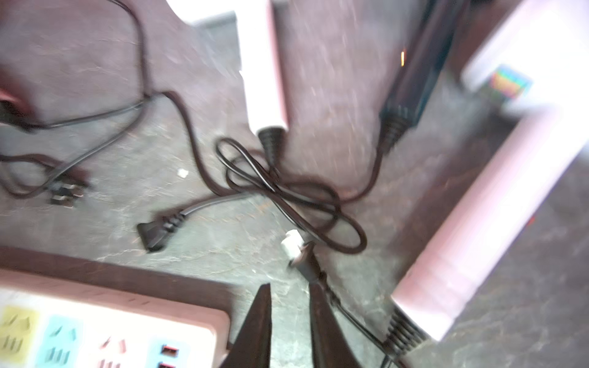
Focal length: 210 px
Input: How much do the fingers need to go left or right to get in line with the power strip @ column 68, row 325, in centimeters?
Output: Close to 16.6 cm to the left.
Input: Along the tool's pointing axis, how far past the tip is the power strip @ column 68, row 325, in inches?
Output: About 1.1 in along the axis.
